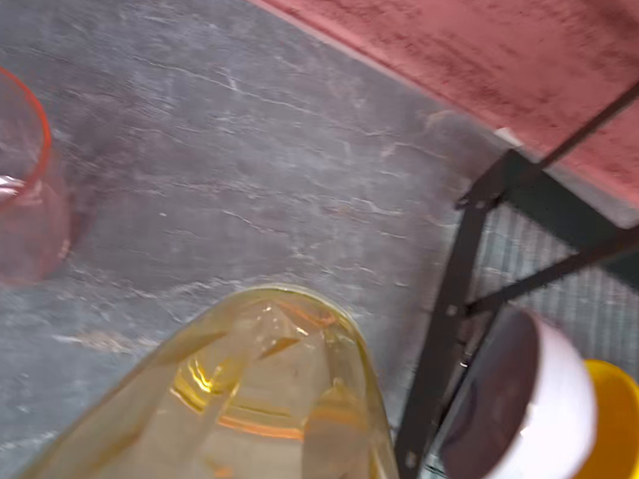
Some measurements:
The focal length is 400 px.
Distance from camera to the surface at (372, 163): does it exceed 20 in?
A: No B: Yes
A
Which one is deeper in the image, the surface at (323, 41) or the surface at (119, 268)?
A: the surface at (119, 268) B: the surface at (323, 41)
B
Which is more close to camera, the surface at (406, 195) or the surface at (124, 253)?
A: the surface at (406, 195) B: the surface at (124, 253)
B
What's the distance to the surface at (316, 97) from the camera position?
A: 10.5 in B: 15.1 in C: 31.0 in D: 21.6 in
B
